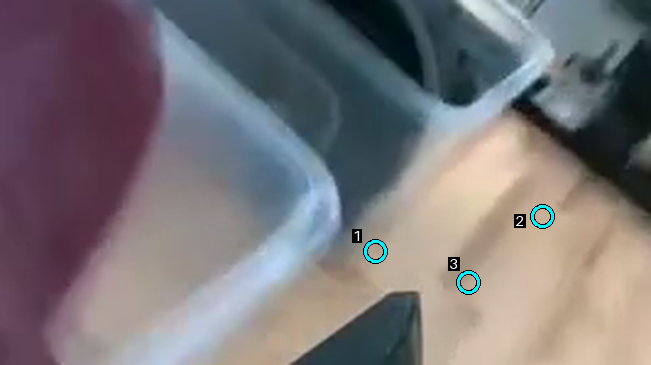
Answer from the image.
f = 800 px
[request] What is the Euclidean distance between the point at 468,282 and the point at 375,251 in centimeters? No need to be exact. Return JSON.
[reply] {"value_cm": 8}
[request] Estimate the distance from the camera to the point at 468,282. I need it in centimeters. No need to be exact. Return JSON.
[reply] {"value_cm": 65}
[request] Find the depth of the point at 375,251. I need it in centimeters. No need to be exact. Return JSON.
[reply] {"value_cm": 63}
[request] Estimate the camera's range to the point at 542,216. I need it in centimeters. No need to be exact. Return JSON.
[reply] {"value_cm": 77}
